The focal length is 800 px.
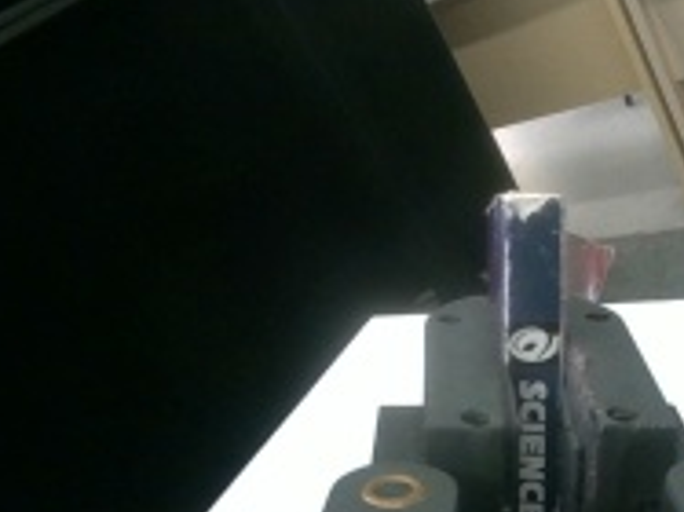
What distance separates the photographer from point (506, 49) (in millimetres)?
1772

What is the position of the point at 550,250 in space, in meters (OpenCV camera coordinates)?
(0.024, -0.001, 0.088)

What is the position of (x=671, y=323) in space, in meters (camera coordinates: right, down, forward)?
(0.201, 0.041, 0.463)

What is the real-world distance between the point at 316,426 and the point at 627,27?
1.28 metres

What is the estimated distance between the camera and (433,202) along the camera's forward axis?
173.6cm

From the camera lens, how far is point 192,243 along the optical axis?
153.3 centimetres

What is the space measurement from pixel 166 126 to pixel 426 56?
1.673 feet

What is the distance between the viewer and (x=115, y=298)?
56.36 inches

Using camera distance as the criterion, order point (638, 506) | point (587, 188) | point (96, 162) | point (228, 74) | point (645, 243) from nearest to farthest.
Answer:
point (638, 506), point (96, 162), point (228, 74), point (645, 243), point (587, 188)

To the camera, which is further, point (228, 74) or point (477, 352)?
point (228, 74)

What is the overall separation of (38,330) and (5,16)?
19.42 inches

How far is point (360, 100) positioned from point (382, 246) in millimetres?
340

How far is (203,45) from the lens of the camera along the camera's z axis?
156.3cm

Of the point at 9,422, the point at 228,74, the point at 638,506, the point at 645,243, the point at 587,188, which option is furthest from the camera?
the point at 587,188

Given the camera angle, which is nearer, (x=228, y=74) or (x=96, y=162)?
(x=96, y=162)

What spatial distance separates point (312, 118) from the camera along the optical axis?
1.68 meters

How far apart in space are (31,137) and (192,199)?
29.4 centimetres

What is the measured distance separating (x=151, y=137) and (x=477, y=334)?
1460 millimetres

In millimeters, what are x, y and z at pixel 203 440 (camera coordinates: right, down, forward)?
(-254, 348, 1514)

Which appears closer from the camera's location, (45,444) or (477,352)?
(477,352)

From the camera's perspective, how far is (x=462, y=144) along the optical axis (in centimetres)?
166.3

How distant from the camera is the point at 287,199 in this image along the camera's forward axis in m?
1.68

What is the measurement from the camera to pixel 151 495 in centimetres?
143.4
